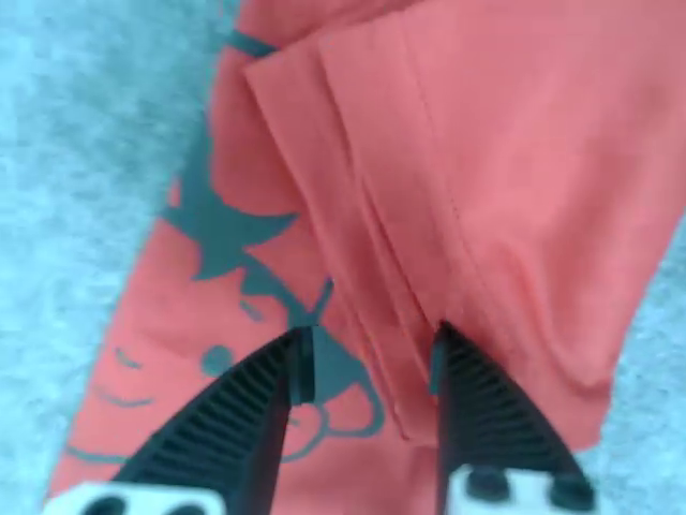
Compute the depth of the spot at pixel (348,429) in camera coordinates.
14.8 cm
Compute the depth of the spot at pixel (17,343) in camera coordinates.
15.7 cm
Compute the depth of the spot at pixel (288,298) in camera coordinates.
14.1 cm
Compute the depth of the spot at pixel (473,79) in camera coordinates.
11.4 cm
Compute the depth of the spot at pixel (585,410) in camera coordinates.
12.5 cm
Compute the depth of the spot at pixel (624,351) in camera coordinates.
13.7 cm
